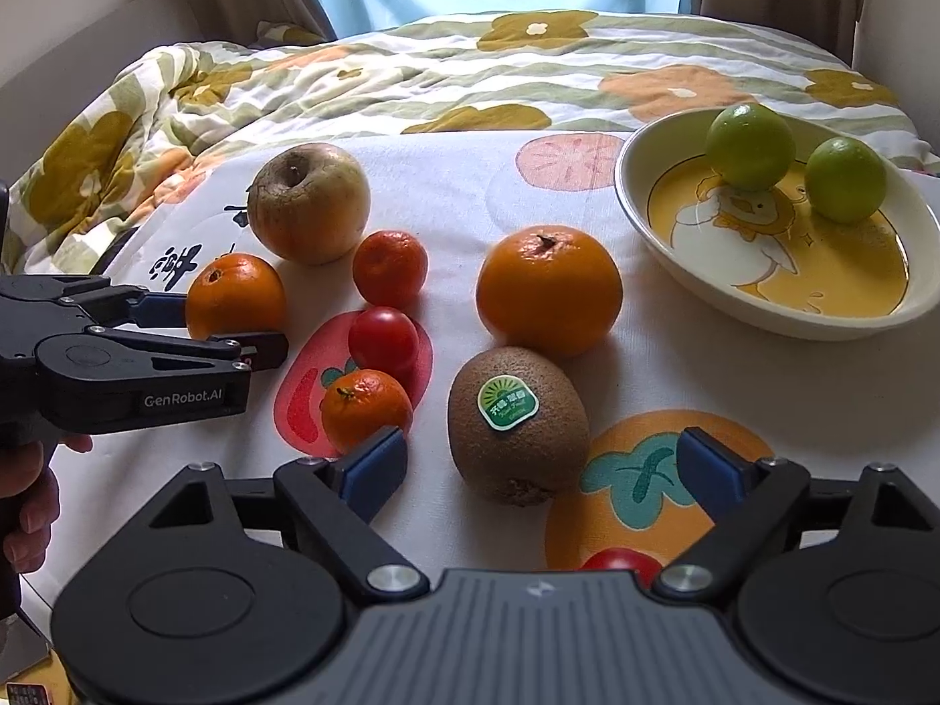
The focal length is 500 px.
Operator: If the robot visits the yellow duck design first and then the red tomato at pixel (385, 340), which way does it travel between them, right or left?
Robot: left
Operator: Suppose the yellow duck design and the small mandarin at pixel (366, 407) were shifted, keeping their distances from the camera, so it looked straight through both. Which would be at the back, the yellow duck design or the small mandarin at pixel (366, 407)?
Robot: the yellow duck design
Operator: If arms enter from the left and right edges of the photo and the nearer arm always does the grasp, should the right arm take the yellow duck design?
Robot: yes
Operator: In a NumPy image array indexed as img[row, col] with row 0 at the top, is the row index of the yellow duck design smaller than that of the red tomato at pixel (385, 340)?
Robot: yes
Operator: Suppose the gripper picks items starting from the bottom of the frame and working up. Which of the yellow duck design or the red tomato at pixel (385, 340) does it pick first?
Robot: the red tomato
